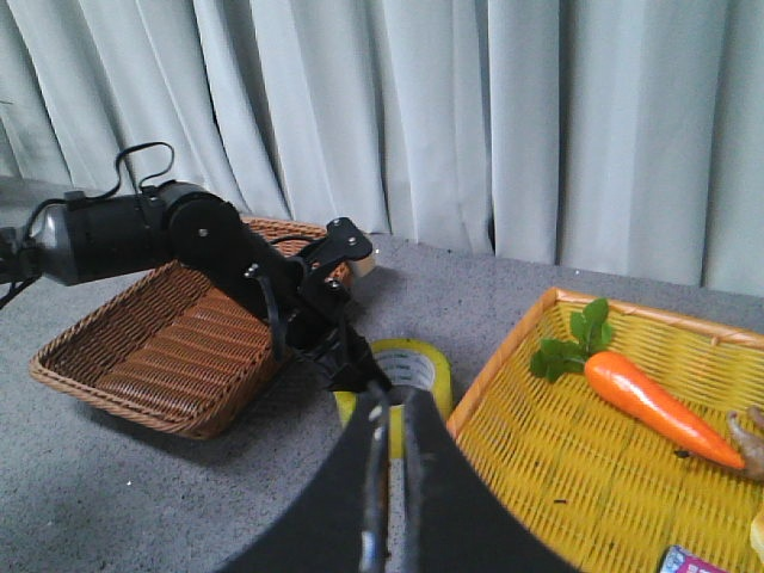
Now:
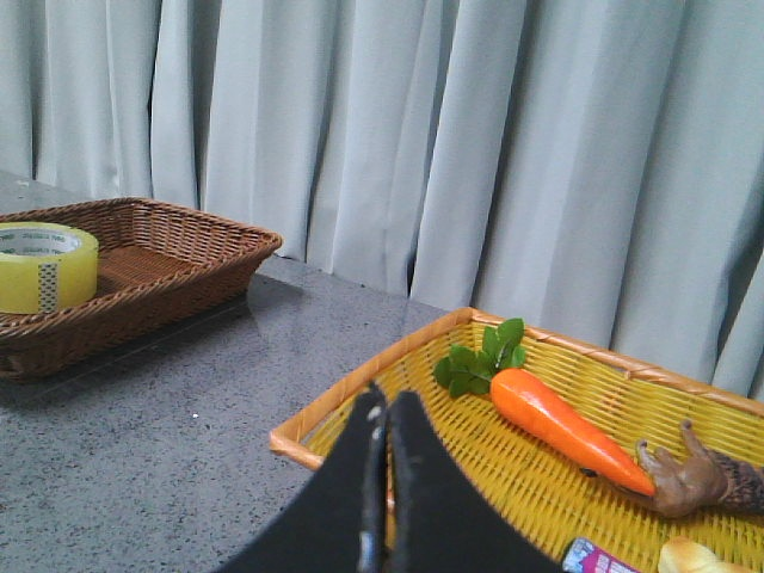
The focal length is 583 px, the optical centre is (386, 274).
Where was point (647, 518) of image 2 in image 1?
[741, 482]
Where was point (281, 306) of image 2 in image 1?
[381, 298]
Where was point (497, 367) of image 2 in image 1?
[587, 351]
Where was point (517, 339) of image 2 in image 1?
[603, 316]
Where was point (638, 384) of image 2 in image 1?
[725, 349]
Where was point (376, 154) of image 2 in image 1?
[436, 135]
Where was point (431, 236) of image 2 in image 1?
[505, 201]
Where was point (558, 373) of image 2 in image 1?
[647, 344]
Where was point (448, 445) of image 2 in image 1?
[553, 437]
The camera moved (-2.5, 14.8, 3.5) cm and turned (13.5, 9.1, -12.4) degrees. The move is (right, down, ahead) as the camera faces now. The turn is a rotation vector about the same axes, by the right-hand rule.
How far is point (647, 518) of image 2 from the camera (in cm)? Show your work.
Match in image 1: (741, 482)
Lens distortion: small
Without the rotation = (741, 482) rotated by (-13.5, -9.1, 12.4) degrees = (593, 699)
Parallax in y = 699 - 518 = 181 px
Pixels from centre = 699 - 274 = 425 px
Depth = (focal length × move down - pixels from centre × move ahead) / parallax = (583 × 14.8 - 425 × 3.5) / 181 = (8628.4 - 1487.5) / 181 = 7140.9 / 181 = 39.5 cm
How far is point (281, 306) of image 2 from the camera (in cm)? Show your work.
Match in image 1: (381, 298)
Lens distortion: small
Without the rotation = (381, 298) rotated by (-13.5, -9.1, 12.4) degrees = (265, 428)
Parallax in y = 428 - 306 = 122 px
Pixels from centre = 428 - 274 = 154 px
Depth = (focal length × move down - pixels from centre × move ahead) / parallax = (583 × 14.8 - 154 × 3.5) / 122 = (8628.4 - 539) / 122 = 8089.4 / 122 = 66.3 cm
